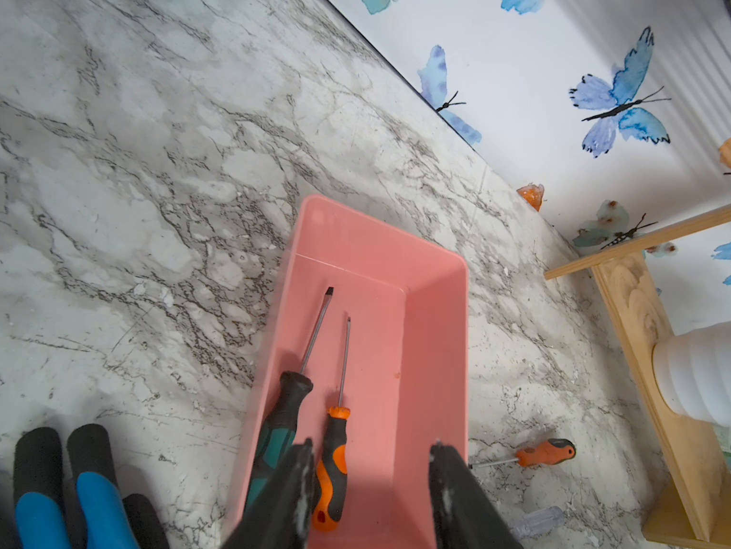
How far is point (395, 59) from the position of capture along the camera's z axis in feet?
1.470

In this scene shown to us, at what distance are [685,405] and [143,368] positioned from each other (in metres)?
0.580

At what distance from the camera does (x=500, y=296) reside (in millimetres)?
427

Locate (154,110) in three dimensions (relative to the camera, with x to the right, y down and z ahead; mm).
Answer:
(-176, -128, 272)

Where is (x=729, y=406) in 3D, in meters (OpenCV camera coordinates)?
(0.400, 0.135, 0.344)

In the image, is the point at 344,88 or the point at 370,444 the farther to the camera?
the point at 344,88

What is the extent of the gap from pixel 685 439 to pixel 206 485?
0.570m

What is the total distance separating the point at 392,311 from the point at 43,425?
265 millimetres

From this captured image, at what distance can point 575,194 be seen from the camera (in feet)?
1.641

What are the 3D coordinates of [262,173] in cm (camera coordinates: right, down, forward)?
(-9.7, -8.9, 30.5)

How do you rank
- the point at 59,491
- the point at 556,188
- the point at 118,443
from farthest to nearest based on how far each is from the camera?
the point at 556,188
the point at 118,443
the point at 59,491

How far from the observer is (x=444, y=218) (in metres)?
0.412

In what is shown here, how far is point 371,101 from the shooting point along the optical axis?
401mm

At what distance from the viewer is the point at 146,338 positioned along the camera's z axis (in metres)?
0.229

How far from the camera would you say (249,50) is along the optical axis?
333 millimetres

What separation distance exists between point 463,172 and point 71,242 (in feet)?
1.403

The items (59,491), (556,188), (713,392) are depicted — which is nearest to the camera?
(59,491)

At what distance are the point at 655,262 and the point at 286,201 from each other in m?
0.612

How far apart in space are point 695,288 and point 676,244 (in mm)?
116

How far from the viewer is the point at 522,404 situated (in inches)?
15.54

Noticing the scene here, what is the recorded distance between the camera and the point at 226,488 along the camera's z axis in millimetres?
229

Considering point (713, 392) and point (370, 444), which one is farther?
point (713, 392)

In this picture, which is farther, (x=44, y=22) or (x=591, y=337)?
(x=591, y=337)
